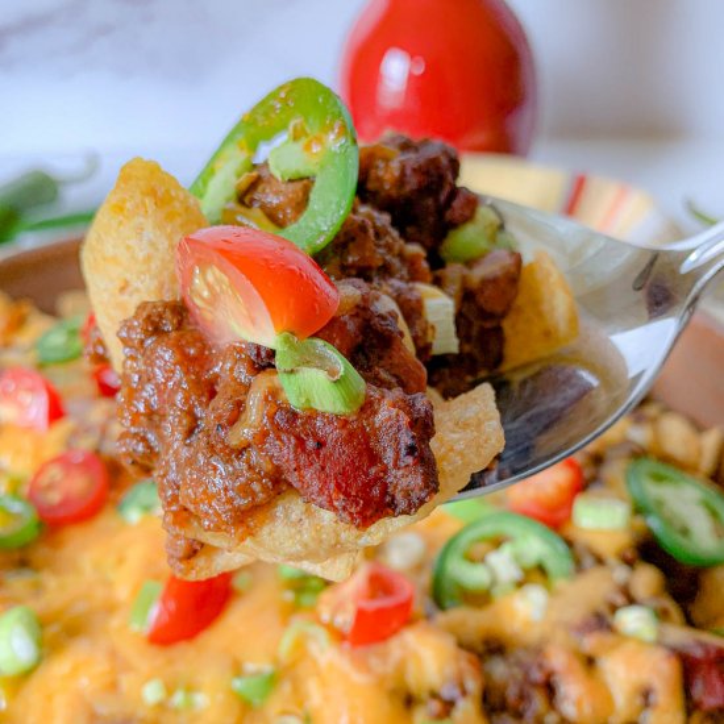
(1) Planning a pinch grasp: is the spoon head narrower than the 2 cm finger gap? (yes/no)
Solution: no
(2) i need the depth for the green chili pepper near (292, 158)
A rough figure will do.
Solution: roughly 18 cm
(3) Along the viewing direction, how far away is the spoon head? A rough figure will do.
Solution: roughly 21 cm
